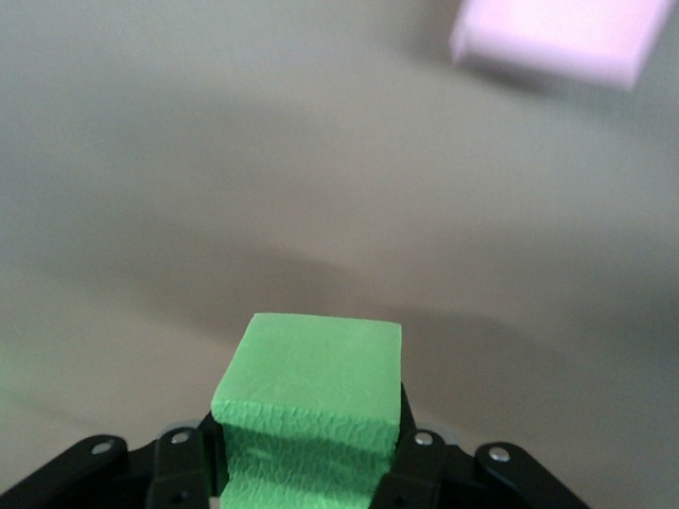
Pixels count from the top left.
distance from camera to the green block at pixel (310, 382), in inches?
I'd estimate 5.1 inches.
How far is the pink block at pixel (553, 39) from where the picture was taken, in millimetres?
That's 148 millimetres.
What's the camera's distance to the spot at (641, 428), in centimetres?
It's about 26.0 centimetres away.
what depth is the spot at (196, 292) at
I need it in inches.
It's about 10.7 inches away.
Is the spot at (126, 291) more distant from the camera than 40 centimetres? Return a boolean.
false
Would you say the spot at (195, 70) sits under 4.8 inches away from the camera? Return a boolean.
false
